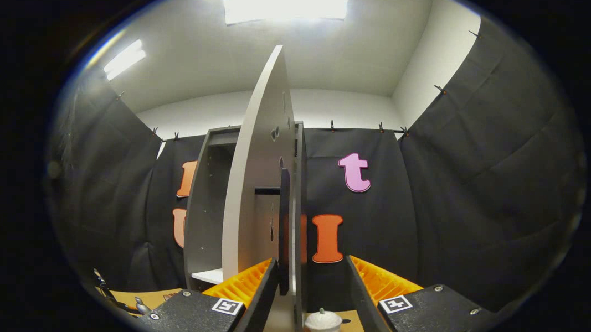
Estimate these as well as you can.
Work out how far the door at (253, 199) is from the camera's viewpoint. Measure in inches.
7.0 inches.
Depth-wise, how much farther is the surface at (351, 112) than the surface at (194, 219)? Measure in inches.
54.0 inches.
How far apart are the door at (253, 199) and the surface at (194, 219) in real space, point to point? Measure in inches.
15.5 inches.
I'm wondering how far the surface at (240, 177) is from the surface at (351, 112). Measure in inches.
75.3 inches.
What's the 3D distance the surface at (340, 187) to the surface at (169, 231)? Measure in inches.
41.0 inches.
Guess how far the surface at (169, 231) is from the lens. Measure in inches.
30.7 inches.
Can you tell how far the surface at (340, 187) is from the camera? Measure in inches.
36.0 inches.
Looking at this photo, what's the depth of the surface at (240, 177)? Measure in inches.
6.1 inches.
